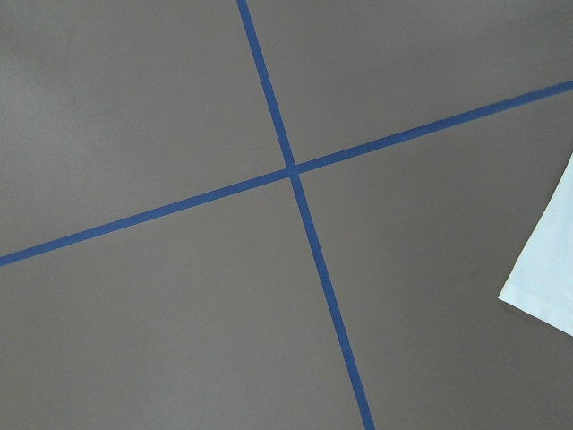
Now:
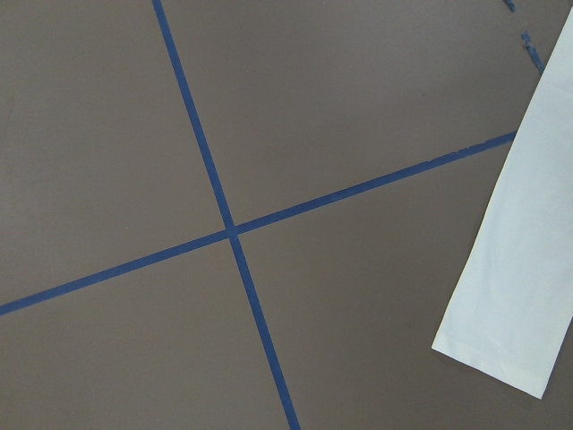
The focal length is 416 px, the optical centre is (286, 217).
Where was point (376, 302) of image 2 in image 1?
[441, 248]
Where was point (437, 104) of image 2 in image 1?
[524, 34]
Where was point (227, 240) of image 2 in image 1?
[288, 179]
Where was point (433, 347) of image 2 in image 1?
[500, 297]
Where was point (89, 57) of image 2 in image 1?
out of view
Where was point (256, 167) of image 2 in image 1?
[320, 103]
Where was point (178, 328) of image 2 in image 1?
[238, 264]
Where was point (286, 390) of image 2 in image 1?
[343, 330]
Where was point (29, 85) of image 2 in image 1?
[87, 13]
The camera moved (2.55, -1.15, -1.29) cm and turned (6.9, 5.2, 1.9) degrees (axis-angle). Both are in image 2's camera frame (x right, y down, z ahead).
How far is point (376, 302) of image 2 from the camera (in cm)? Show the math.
Same point in image 1: (441, 248)
Lens distortion: small
Corrected for the turn = (441, 248) rotated by (-6.9, -5.2, -1.9) degrees = (403, 293)
Disparity in x = 403 - 376 = 27 px
Pixels from centre = 403 - 286 = 117 px
Depth = (focal length · move right - pixels from centre · move ahead) / disparity = (416 · 2.55 - 117 · (-1.29)) / 27 = (1060.8 - (-150.93)) / 27 = 1211.73 / 27 = 44.9 cm
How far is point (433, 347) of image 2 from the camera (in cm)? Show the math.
Same point in image 1: (500, 297)
Lens distortion: small
Corrected for the turn = (500, 297) rotated by (-6.9, -5.2, -1.9) degrees = (463, 339)
Disparity in x = 463 - 433 = 30 px
Pixels from centre = 463 - 286 = 177 px
Depth = (focal length · move right - pixels from centre · move ahead) / disparity = (416 · 2.55 - 177 · (-1.29)) / 30 = (1060.8 - (-228.33)) / 30 = 1289.13 / 30 = 43.0 cm
